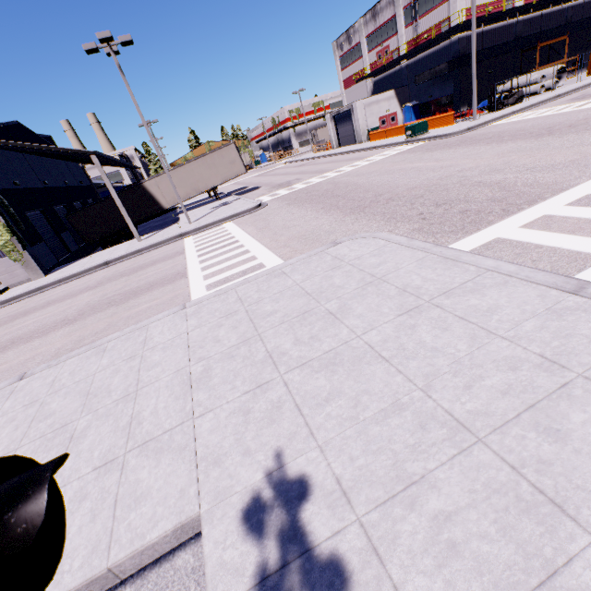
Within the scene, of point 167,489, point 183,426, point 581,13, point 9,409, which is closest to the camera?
point 167,489

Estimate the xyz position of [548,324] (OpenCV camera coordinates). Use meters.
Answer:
(2.99, 0.34, 3.48)

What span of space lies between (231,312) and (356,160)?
24.8 metres

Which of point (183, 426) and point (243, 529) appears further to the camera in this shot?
point (183, 426)

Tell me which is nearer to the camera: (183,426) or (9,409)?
(183,426)

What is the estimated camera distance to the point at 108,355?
20.0 ft

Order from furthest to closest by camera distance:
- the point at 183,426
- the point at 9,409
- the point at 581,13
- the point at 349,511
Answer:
the point at 581,13 > the point at 9,409 > the point at 183,426 > the point at 349,511

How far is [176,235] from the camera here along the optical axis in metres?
17.2

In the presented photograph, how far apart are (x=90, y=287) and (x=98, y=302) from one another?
10.1ft

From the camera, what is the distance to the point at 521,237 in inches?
236

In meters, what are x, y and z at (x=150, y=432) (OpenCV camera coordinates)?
(-1.88, 1.77, 3.81)

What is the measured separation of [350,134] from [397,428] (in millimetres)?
46231

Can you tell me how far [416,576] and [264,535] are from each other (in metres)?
1.16

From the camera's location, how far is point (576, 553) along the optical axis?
6.04 feet

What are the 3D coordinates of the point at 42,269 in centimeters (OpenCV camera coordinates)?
(-1528, -159, 1788)

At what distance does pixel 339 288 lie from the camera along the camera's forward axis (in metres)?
5.77

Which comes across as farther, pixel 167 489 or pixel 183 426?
pixel 183 426

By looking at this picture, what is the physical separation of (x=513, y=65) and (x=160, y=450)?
49.6 meters

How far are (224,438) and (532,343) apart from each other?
365 cm

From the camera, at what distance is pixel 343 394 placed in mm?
3453

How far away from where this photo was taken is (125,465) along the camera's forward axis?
3457mm

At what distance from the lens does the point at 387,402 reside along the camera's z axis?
3195mm

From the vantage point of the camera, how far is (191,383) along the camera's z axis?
4.48m
